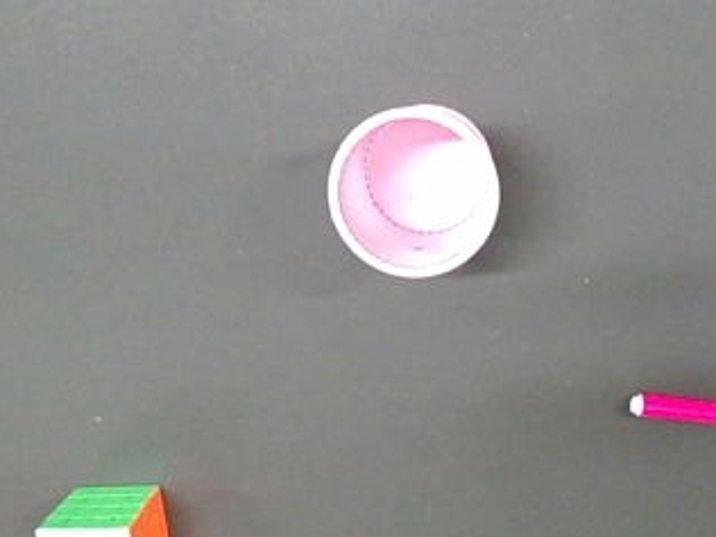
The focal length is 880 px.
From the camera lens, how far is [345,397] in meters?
0.61

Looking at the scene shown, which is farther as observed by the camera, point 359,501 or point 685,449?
point 359,501

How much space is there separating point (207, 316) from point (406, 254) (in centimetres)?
16.9

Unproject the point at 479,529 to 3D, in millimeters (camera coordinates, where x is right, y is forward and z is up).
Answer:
(86, 616, -187)

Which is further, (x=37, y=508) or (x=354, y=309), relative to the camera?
(x=37, y=508)

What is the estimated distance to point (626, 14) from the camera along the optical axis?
0.52 metres

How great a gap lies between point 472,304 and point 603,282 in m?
0.09

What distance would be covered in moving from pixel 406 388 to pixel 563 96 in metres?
0.22

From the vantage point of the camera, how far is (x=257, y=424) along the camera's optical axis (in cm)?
62.3

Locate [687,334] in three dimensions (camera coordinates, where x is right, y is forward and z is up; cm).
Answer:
(21.9, 56.0, -4.4)

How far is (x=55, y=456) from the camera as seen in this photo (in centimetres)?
65.1

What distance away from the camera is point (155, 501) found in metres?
0.63

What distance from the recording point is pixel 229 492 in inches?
25.14

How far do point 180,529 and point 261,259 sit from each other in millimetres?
212

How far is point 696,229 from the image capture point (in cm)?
54.4

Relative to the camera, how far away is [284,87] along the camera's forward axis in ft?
1.86

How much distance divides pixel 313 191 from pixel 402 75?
0.09 meters

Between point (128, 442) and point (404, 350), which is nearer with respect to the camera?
point (404, 350)

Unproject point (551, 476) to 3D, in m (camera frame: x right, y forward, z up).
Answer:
(0.135, 0.598, -0.147)

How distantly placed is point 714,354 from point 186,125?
37.4cm

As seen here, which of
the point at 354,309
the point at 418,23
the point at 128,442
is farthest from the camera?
the point at 128,442

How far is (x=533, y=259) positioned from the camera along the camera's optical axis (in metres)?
0.57

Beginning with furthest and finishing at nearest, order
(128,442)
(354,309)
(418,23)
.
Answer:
(128,442) → (354,309) → (418,23)
